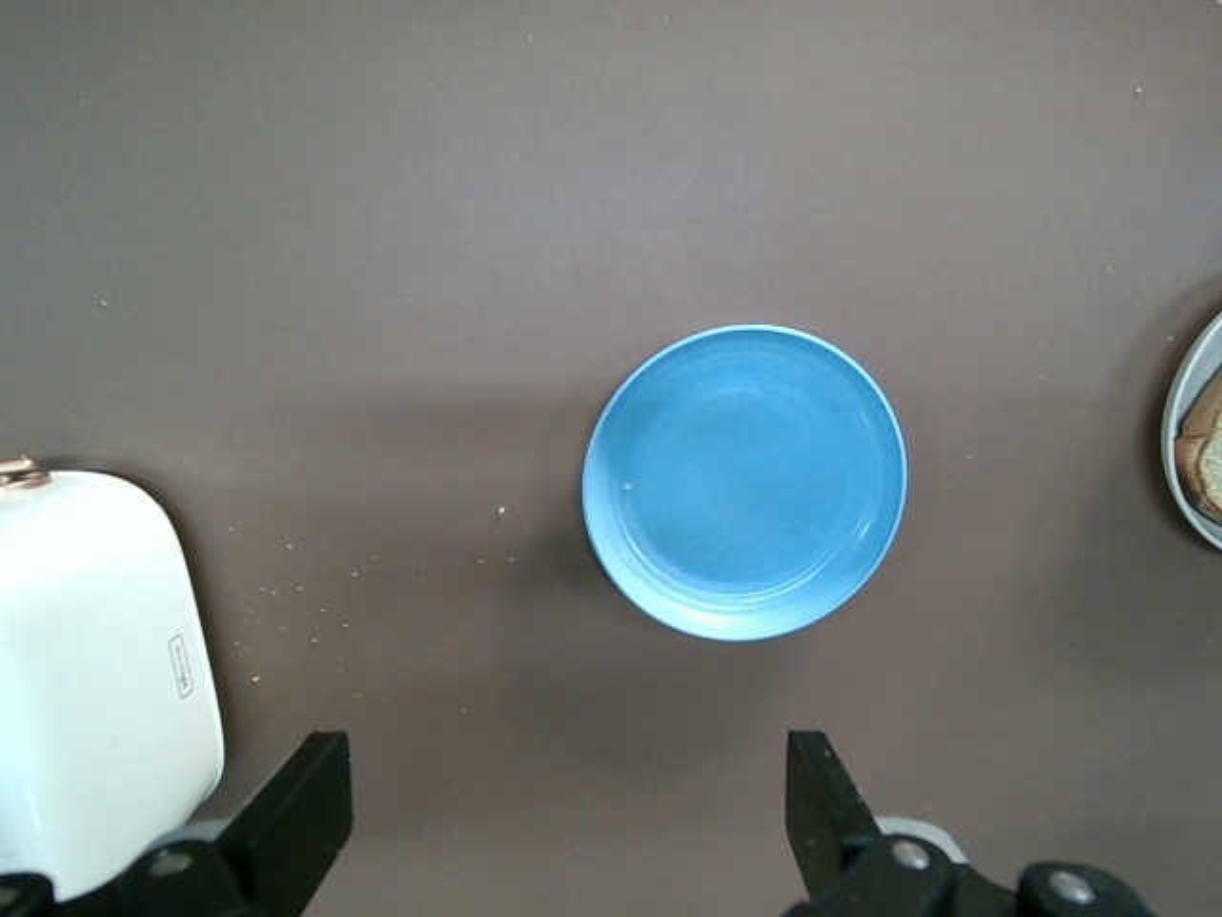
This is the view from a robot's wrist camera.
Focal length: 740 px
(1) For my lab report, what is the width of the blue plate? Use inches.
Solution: Maybe 7.9 inches.
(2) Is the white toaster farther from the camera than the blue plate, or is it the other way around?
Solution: The more distant is the blue plate.
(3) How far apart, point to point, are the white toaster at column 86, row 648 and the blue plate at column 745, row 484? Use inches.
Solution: My estimate is 14.4 inches.
